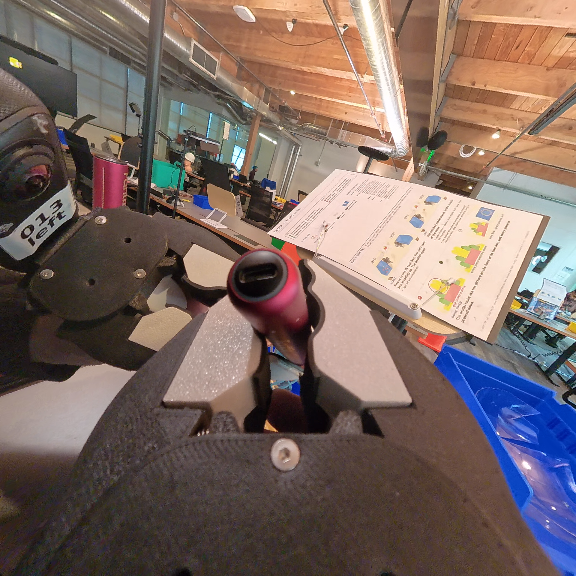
1. How far off is the spot at x=570, y=409 from whoever took this picture?
[A] 0.4m
[B] 0.2m
[A] 0.4m
2. Work out which of the spot at x=517, y=81 and the spot at x=436, y=27 is closer to the camera.
[A] the spot at x=517, y=81
[B] the spot at x=436, y=27
[B] the spot at x=436, y=27
3. Which object, the spot at x=341, y=20 or the spot at x=531, y=1, has more distance to the camera?
[A] the spot at x=531, y=1
[B] the spot at x=341, y=20
[B] the spot at x=341, y=20
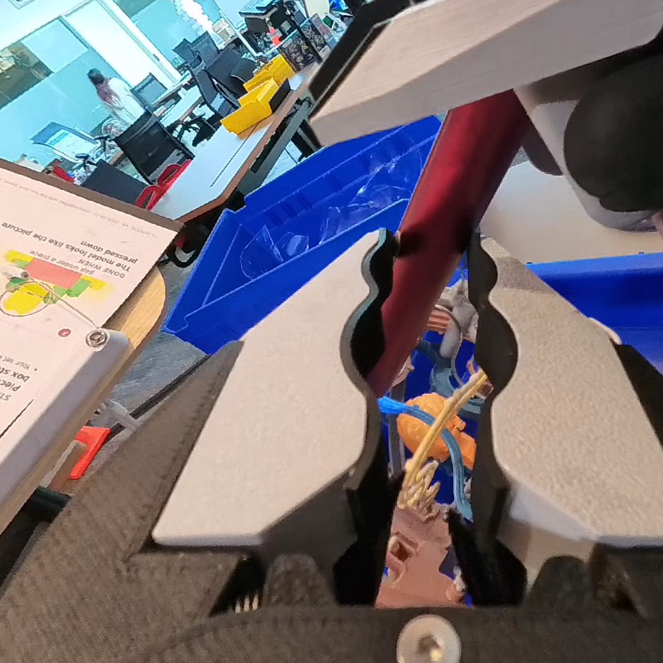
4. How far off is the spot at x=351, y=597 from whoever took this picture?
[A] 0.4m
[B] 0.8m
[C] 0.2m
[C] 0.2m
5. Work out which of the spot at x=369, y=261 and the spot at x=82, y=572 is closer to the camera.
[A] the spot at x=369, y=261
[B] the spot at x=82, y=572
[B] the spot at x=82, y=572
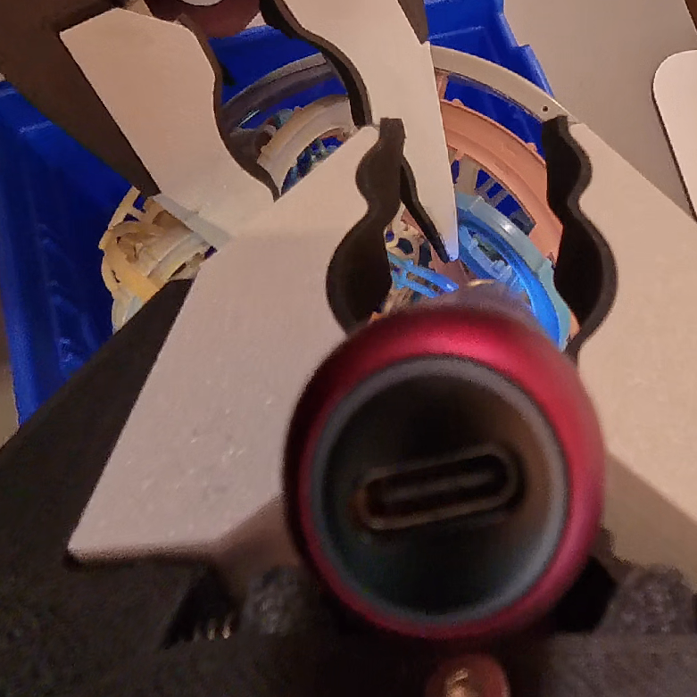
6. How far off is the spot at x=269, y=331 from whoever took this picture?
[A] 0.2m
[B] 0.1m
[B] 0.1m
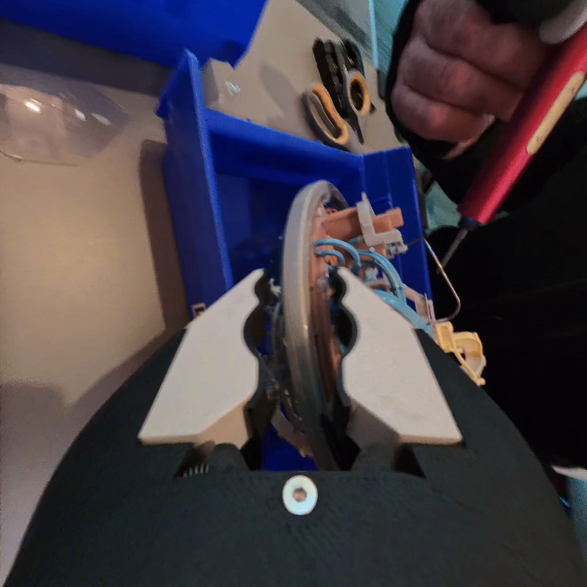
7. How far off is the spot at x=287, y=210 from whoever took this picture?
[A] 0.3m
[B] 0.6m
[A] 0.3m
